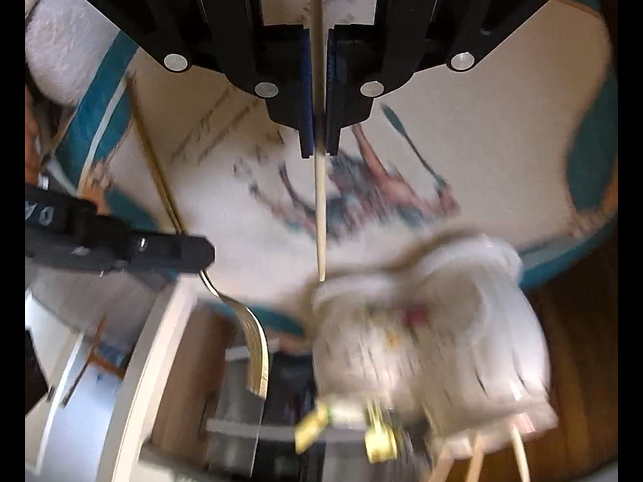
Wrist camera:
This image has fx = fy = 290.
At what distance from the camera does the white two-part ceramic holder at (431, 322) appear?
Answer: about 6.7 inches
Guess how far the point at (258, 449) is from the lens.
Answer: about 20.1 inches
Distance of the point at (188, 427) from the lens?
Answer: about 27.7 inches
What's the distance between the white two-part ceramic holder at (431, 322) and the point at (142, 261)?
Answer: about 6.5 inches
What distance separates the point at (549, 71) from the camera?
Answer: about 4.4 inches
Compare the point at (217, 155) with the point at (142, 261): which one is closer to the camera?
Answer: the point at (142, 261)
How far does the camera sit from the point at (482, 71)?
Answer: about 4.9 inches
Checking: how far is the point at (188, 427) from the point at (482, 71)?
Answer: about 40.1 inches
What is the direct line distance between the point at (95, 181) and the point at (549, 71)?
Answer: about 14.0 inches
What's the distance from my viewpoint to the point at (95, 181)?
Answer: about 7.9 inches
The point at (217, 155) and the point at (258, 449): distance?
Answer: about 24.1 inches
